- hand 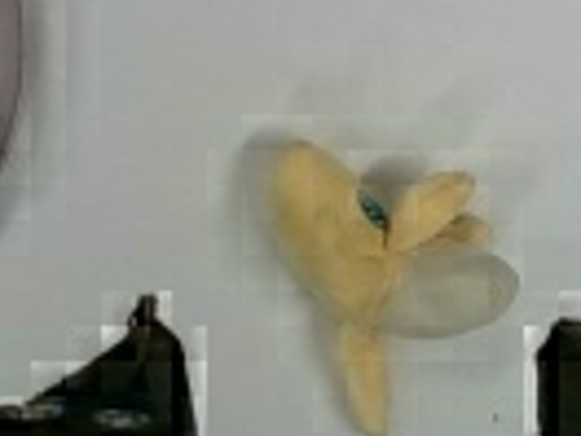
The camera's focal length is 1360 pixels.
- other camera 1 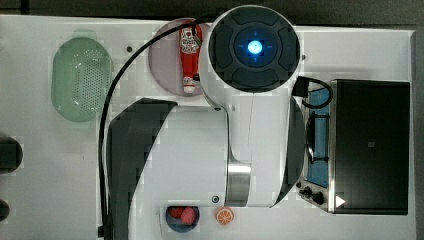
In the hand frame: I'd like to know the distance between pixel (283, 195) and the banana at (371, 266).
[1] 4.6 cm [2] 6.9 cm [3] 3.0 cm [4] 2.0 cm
[1] 4.6 cm
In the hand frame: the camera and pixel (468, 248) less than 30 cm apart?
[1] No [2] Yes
[1] No
